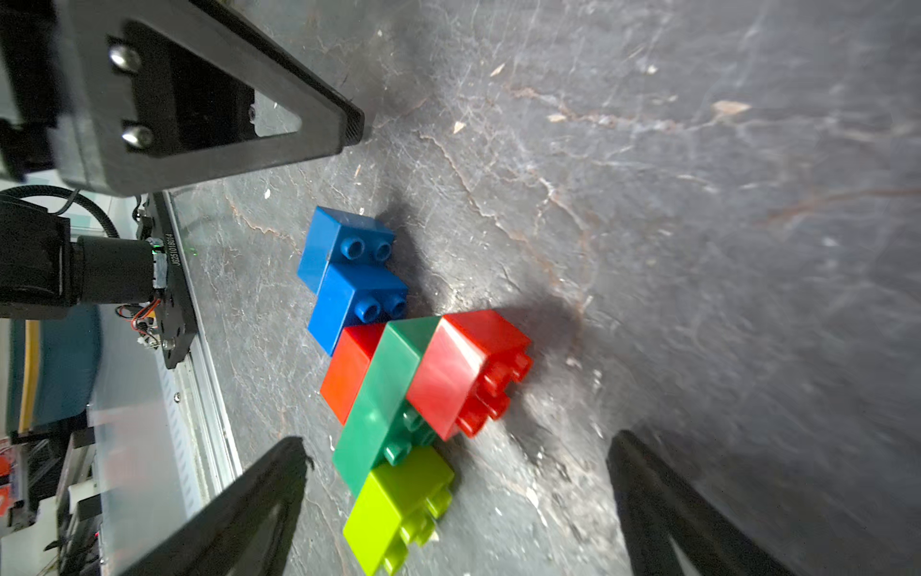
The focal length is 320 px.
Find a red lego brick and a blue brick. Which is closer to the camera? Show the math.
Red lego brick: pixel (475, 358), depth ≈ 9.4 cm
Blue brick: pixel (347, 236), depth ≈ 13.7 cm
Depths: 9.4 < 13.7
Answer: red lego brick
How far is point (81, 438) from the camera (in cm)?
57.1
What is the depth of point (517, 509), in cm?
11.7
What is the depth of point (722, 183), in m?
0.086
